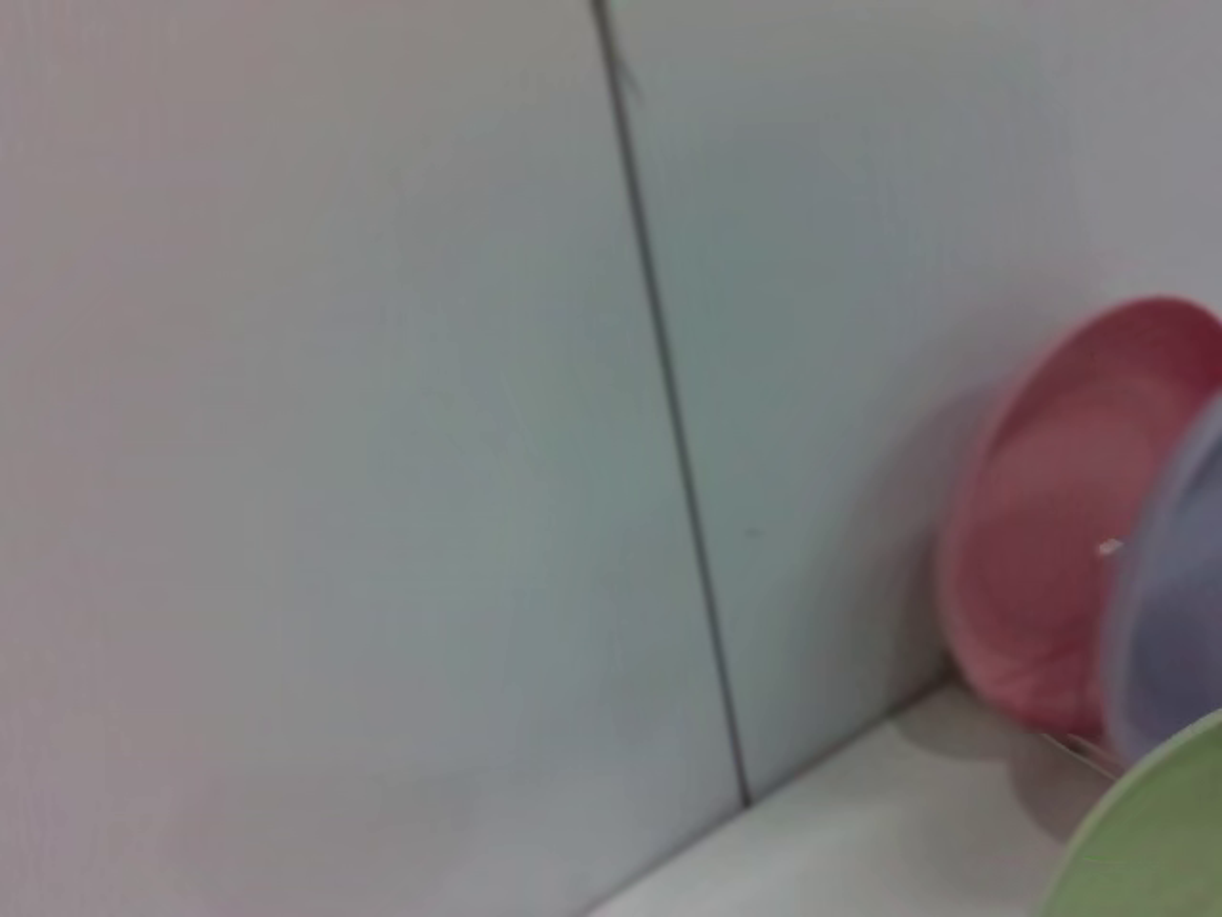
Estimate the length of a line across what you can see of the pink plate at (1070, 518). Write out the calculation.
Actual size ≈ 18.5 cm
Opposite edges: (995, 706), (1135, 300)
Size in pixels = √((1135 − 995)² + (706 − 300)²) = 429 px
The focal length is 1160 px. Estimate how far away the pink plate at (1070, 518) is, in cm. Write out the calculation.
Depth = focal length × actual size / size in pixels = 1160 × 18.5 / 429 = 50.0 cm
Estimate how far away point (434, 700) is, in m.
0.429
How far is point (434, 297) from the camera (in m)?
0.369
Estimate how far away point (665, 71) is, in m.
0.385
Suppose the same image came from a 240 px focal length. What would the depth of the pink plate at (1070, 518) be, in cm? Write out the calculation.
Depth = focal length × actual size / size in pixels = 240 × 18.5 / 429 = 10.3 cm
